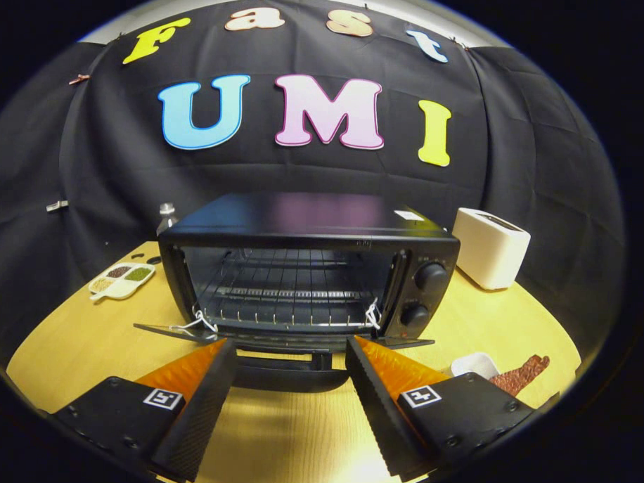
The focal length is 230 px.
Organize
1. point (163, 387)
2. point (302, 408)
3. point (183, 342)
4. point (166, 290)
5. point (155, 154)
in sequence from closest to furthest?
point (163, 387) → point (302, 408) → point (183, 342) → point (166, 290) → point (155, 154)

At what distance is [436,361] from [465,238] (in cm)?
39.7

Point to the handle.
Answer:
[290,374]

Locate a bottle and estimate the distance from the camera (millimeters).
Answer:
(166, 216), 351 millimeters

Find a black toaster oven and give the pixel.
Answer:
[311, 268]

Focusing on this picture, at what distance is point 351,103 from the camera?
63.3 centimetres

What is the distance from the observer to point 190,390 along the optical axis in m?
0.07

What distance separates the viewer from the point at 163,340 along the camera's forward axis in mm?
255

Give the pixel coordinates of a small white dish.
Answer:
(476, 363)

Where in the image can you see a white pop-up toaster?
[491, 247]

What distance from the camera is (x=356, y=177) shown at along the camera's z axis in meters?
0.74

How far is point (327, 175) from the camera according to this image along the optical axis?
721 mm

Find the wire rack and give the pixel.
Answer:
[283, 290]

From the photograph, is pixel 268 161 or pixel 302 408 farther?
pixel 268 161

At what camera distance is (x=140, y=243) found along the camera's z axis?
66.6 centimetres

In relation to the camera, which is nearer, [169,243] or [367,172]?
[169,243]

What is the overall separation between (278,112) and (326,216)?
22.32 inches

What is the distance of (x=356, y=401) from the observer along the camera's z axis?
203 millimetres

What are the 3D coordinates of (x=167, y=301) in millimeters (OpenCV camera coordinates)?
(-289, 132, 352)

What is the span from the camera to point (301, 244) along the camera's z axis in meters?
0.21

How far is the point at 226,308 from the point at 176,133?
0.67 metres

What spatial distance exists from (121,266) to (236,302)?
15.67 inches

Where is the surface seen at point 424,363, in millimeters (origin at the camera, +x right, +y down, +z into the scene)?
(155, 193, 260)
